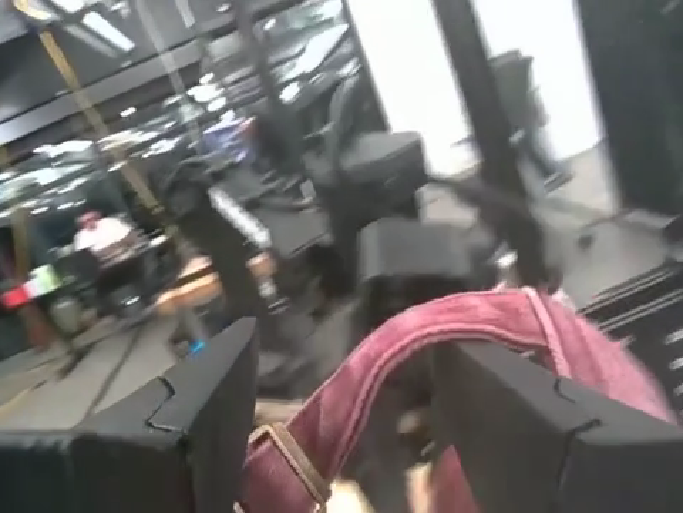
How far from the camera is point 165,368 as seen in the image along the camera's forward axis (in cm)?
333.3

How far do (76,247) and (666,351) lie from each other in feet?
14.44

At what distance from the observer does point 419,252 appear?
0.20 meters

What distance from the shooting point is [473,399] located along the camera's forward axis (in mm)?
86

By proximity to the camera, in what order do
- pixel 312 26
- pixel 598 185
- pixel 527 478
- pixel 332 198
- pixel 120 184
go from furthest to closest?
pixel 120 184
pixel 312 26
pixel 598 185
pixel 332 198
pixel 527 478

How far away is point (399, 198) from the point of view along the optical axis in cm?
23.3

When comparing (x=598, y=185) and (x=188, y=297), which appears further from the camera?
(x=598, y=185)

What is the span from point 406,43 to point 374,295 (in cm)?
368.2

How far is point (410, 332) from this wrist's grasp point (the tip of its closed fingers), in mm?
16

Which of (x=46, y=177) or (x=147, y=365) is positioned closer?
(x=147, y=365)

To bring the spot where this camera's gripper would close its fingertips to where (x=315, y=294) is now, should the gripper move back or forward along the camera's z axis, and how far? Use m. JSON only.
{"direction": "forward", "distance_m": 0.168}

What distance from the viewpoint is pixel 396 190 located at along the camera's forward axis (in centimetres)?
23.4

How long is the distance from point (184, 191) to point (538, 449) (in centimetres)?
40.8

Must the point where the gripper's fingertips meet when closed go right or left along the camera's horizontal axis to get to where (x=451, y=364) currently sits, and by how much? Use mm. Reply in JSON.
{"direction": "right", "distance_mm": 21}

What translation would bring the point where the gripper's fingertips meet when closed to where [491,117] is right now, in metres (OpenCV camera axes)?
(0.172, -0.181, 0.440)

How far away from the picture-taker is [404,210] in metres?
0.23

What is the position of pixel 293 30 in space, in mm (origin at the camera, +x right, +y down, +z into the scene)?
(-380, -1769, 3598)

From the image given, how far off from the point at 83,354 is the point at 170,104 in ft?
8.51

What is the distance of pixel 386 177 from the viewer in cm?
23.6

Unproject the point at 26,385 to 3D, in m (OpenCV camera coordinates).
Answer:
(-3.007, 1.230, 4.119)

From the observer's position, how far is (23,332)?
14.095 ft

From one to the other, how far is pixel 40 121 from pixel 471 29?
439.5 cm

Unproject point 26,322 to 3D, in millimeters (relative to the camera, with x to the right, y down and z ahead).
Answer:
(-3104, 652, 4262)

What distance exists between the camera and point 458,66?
0.53m

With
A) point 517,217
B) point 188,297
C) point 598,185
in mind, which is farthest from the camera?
point 598,185

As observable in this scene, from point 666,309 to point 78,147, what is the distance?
4.41 m

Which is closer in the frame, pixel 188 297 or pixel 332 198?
pixel 332 198
